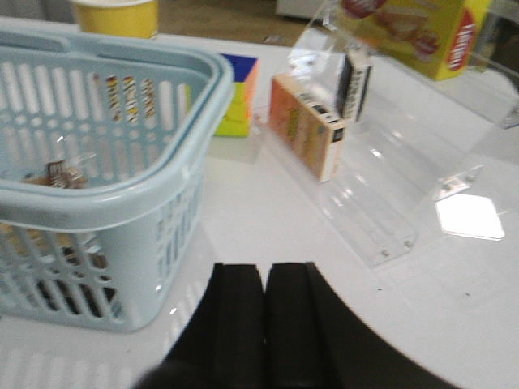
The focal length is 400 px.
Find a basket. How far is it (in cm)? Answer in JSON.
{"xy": [126, 109], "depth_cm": 41.8}
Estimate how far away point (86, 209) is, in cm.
21.5
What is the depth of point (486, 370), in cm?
34.3
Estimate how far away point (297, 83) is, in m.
0.555
